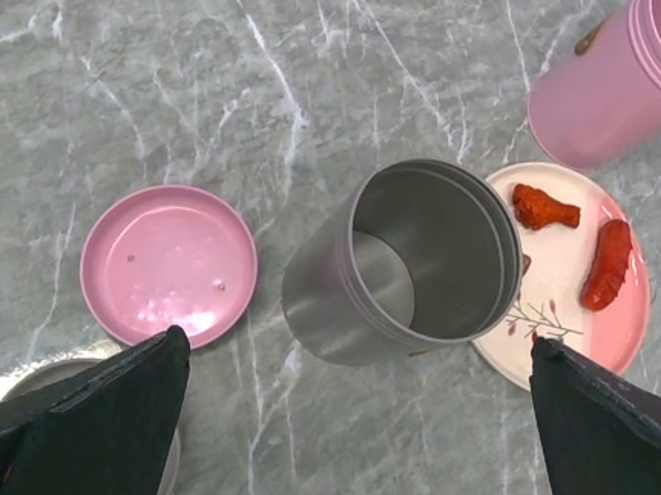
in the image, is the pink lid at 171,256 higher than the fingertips yes
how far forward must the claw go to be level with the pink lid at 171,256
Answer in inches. 7.5
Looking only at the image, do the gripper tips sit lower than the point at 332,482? no
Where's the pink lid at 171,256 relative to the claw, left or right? left
